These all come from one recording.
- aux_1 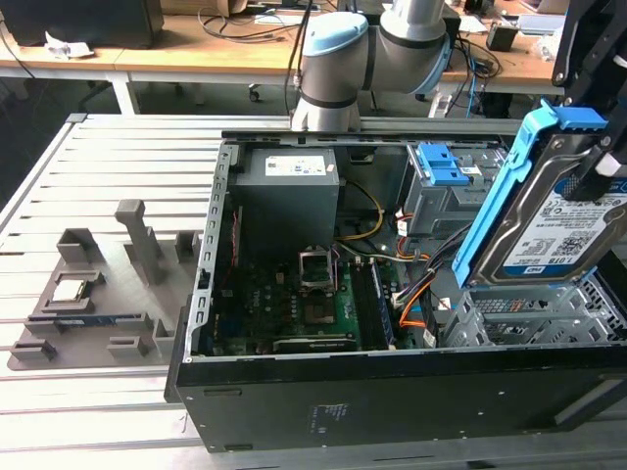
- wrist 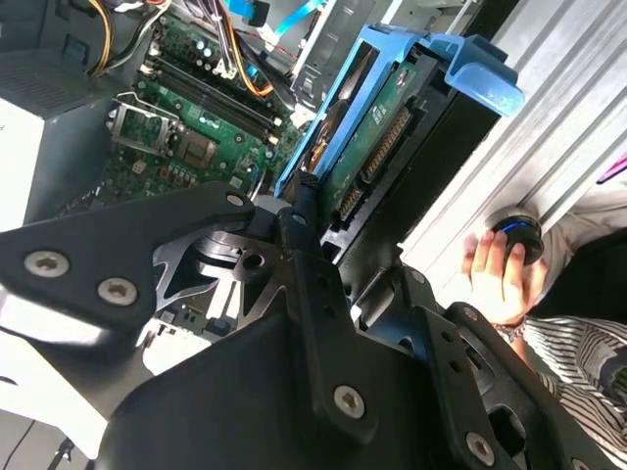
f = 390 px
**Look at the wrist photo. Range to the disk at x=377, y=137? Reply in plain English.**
Somewhere near 0.122m.

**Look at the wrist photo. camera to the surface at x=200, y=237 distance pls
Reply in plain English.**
The camera is 0.100m from the surface at x=200, y=237.

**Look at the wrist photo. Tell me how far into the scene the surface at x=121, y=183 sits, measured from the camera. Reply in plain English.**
Estimated at 0.480m.

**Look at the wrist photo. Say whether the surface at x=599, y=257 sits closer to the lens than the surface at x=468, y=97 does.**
no

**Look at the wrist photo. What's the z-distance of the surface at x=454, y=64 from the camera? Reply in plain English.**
Looks like 0.100m.

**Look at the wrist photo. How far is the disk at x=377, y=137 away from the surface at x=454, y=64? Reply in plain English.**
roughly 0.031m

